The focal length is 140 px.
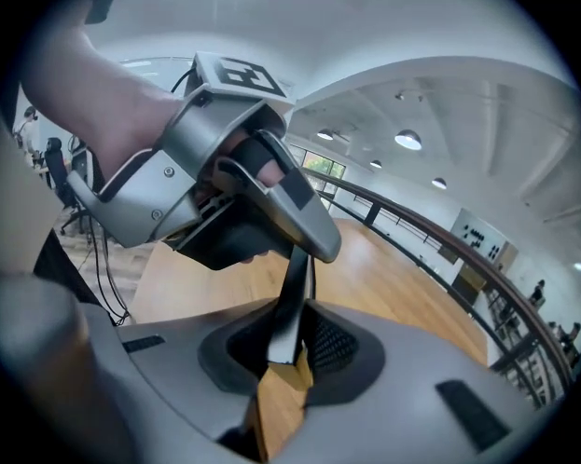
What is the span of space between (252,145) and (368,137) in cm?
595.0

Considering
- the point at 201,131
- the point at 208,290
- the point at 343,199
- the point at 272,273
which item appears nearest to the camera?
the point at 201,131

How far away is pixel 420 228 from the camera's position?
645mm

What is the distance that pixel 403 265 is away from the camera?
1.739 ft

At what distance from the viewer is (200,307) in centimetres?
19.6

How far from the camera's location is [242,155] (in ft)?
0.31

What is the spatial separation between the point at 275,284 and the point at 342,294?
163 mm

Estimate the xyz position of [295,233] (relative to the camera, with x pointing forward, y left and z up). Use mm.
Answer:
(110, -4, -1)

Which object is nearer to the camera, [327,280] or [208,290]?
[208,290]

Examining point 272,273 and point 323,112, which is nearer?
point 272,273

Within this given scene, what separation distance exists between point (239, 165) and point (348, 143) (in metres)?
5.75

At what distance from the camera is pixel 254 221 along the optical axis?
0.399 ft

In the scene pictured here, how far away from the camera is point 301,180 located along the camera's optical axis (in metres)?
0.11

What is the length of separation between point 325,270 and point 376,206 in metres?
0.81

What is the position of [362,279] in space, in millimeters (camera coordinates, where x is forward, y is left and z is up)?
(375, -210, -142)

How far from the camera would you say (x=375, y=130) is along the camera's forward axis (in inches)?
142.32

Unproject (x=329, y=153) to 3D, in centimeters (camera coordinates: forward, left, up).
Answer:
(486.7, -148.7, 302.5)

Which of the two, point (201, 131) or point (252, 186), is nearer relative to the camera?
point (201, 131)

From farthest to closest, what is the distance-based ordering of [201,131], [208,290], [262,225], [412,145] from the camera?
[412,145] > [208,290] > [262,225] > [201,131]

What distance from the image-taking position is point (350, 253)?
48.8cm

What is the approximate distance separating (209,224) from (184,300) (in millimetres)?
186

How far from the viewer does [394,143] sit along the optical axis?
3.70 meters

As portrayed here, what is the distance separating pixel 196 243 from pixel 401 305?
49.0cm
